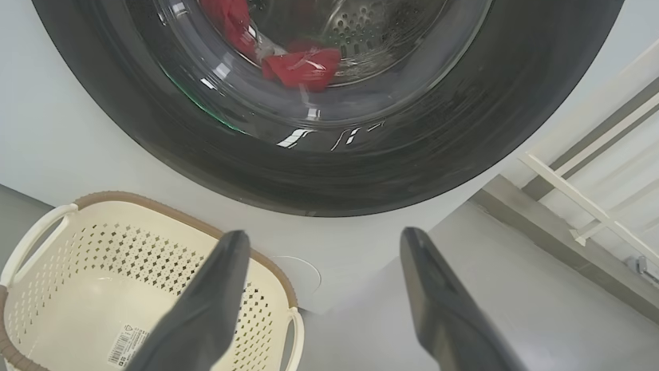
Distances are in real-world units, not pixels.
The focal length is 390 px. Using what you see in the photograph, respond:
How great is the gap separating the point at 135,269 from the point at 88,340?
10.2 cm

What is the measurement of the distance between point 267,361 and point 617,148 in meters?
1.556

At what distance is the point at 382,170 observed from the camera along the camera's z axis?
41.0 cm

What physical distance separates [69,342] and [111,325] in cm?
4.9

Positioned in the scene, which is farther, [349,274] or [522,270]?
[522,270]

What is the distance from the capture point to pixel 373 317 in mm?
778

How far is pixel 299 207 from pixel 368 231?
0.132m

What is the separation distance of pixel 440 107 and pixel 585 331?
127.8 centimetres

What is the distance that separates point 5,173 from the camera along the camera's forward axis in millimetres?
491

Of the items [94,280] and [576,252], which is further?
[576,252]

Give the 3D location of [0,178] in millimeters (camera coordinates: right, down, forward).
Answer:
(-436, -9, 497)

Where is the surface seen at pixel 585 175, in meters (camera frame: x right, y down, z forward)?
(1.013, -0.040, 1.549)

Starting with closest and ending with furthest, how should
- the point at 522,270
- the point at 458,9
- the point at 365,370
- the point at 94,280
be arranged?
the point at 458,9
the point at 94,280
the point at 365,370
the point at 522,270

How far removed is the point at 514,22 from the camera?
32.9 centimetres

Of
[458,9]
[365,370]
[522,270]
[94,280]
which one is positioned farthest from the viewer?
[522,270]

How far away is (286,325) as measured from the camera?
494mm

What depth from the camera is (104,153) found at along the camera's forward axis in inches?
18.22

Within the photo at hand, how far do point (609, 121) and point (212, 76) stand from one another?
4.991 ft

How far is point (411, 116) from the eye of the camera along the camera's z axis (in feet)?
1.294

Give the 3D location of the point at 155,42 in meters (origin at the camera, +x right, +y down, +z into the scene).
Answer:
(-0.164, -0.134, 0.358)

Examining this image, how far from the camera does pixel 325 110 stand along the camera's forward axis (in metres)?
0.443

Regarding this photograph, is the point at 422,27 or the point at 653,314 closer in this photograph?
the point at 422,27

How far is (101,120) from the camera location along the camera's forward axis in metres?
0.432
